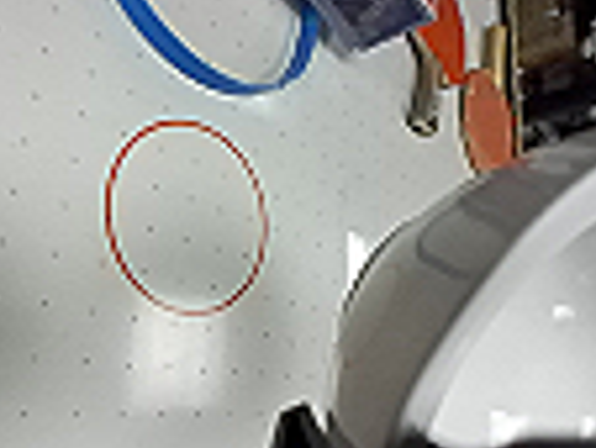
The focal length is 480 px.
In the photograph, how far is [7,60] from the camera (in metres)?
0.222

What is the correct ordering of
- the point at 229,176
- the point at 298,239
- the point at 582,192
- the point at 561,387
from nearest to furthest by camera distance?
the point at 582,192 → the point at 561,387 → the point at 229,176 → the point at 298,239

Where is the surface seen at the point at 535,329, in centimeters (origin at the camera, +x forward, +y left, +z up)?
(15.9, -7.4, -3.3)

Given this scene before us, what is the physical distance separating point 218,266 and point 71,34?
0.525 feet

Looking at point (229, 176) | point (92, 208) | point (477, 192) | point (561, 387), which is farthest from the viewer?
point (229, 176)

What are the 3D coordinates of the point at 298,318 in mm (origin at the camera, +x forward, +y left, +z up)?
(359, 1, -71)

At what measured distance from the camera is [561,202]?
0.282 feet

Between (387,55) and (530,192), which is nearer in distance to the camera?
(530,192)

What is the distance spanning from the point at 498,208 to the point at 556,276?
2.83 inches

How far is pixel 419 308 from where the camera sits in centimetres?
9.4

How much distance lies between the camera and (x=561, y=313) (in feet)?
0.521

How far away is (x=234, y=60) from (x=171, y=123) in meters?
0.079

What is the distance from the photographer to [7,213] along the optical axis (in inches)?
8.44

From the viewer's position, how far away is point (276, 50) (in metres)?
0.375

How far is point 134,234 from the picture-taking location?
0.864 feet

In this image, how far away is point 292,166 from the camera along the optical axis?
0.375 metres

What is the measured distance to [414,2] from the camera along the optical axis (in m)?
0.364

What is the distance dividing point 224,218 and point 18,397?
157 mm

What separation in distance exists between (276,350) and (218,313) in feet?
0.196

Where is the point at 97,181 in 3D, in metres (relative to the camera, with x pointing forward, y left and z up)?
(0.250, 0.109, 0.023)

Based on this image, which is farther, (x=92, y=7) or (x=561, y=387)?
(x=92, y=7)

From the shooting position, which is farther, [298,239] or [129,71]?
[298,239]

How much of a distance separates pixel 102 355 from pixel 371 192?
29.0cm
